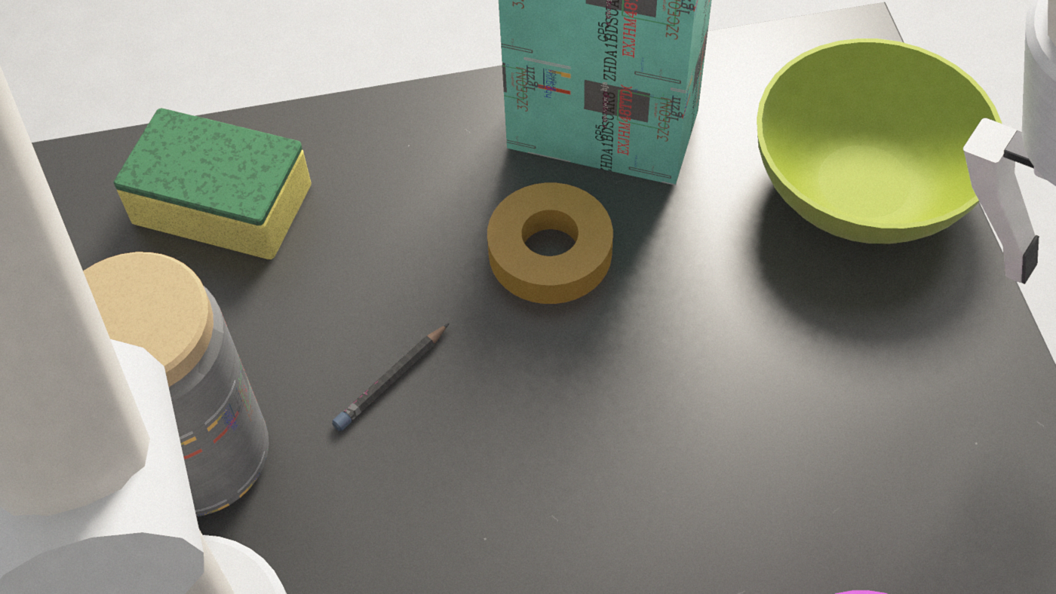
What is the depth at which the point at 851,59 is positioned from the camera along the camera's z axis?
80.8 cm

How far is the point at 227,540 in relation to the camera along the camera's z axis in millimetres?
661

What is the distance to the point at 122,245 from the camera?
0.80 meters

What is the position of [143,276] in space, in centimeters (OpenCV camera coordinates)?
(-17.2, -0.9, 61.7)

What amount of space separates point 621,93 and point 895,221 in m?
0.18

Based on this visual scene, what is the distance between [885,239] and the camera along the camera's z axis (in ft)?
2.43

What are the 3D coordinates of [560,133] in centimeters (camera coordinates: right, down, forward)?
(1.9, -9.5, 80.1)

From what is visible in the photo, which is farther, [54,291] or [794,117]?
[794,117]

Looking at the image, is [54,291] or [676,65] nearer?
[54,291]

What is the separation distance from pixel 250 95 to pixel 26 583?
150.3 cm

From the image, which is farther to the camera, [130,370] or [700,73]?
[700,73]

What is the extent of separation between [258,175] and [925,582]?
0.41m

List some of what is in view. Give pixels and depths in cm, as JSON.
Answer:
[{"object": "bowl", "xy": [872, 139], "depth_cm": 82.0}]

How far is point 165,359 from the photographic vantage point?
1.946 ft

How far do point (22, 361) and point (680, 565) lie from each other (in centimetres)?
38.6

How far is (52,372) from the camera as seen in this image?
1.309 feet

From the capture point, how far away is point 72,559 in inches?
18.16

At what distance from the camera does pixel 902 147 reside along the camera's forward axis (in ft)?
2.67
